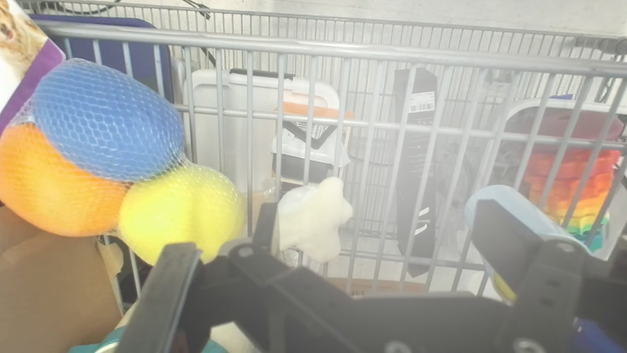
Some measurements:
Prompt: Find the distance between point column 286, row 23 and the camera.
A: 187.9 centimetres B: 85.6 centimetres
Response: B

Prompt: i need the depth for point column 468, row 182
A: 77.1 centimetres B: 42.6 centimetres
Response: A

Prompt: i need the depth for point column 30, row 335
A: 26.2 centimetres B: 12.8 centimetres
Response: A

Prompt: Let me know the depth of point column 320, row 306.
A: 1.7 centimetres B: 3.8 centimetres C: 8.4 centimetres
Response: C

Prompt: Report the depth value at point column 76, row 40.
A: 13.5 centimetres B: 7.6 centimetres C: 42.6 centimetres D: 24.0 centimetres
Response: D

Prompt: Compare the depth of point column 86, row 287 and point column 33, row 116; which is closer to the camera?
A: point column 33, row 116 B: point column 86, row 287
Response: A

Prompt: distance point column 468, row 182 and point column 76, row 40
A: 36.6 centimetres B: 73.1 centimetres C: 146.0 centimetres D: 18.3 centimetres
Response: B

